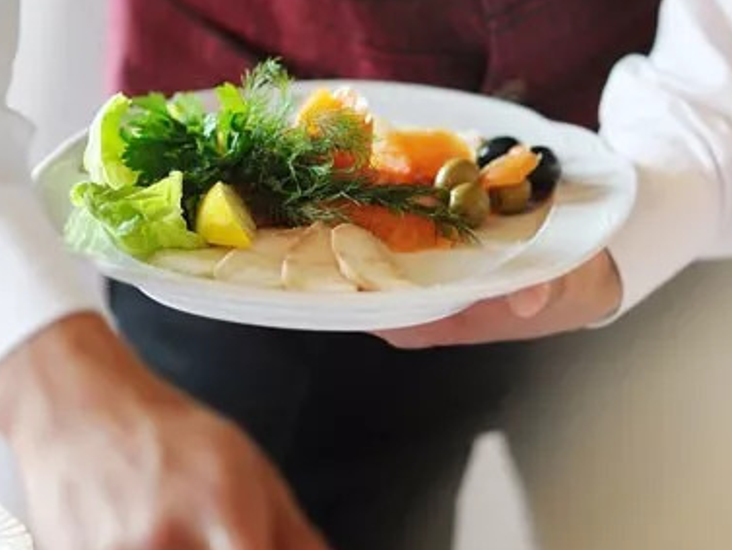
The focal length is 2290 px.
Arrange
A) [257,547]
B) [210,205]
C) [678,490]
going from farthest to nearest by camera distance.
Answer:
[678,490] → [210,205] → [257,547]

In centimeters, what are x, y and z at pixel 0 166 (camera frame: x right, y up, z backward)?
(-17, 5, -108)

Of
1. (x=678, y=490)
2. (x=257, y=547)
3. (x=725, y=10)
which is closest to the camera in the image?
(x=257, y=547)

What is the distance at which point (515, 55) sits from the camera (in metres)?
1.52

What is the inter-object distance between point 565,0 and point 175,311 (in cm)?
34

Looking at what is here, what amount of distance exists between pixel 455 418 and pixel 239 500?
0.72 m

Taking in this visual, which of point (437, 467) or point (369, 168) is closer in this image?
point (369, 168)

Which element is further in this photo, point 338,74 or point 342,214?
point 338,74

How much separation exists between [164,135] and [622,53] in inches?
17.9

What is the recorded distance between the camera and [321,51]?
4.97 feet

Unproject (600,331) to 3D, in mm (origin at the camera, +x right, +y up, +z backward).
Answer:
(172, -41, -1718)

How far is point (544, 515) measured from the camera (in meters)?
1.78

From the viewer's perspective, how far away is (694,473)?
7.21ft

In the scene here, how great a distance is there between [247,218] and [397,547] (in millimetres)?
486

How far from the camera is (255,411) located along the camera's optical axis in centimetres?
157

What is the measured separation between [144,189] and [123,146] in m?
0.04

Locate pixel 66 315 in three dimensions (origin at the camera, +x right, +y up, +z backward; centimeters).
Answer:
(-14, -2, -104)

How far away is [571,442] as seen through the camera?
1785mm

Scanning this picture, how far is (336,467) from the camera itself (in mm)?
1603

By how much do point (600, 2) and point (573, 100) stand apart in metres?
0.07

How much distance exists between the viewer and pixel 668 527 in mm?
2251

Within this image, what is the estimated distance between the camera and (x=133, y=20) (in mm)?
1562
